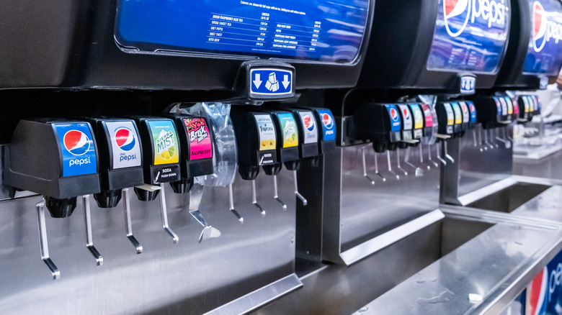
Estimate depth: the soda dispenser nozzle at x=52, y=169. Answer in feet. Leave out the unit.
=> 4.0
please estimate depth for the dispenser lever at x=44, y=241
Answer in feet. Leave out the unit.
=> 4.5
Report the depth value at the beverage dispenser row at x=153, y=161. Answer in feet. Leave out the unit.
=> 4.4
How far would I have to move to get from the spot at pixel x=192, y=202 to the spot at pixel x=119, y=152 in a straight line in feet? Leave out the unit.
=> 1.1
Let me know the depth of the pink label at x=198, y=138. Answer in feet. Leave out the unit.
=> 4.7
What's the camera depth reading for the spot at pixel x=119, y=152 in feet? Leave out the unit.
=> 4.3
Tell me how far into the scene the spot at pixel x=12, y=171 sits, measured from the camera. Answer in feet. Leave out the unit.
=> 4.3
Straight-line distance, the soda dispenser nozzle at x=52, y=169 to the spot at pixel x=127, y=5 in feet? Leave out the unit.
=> 0.8
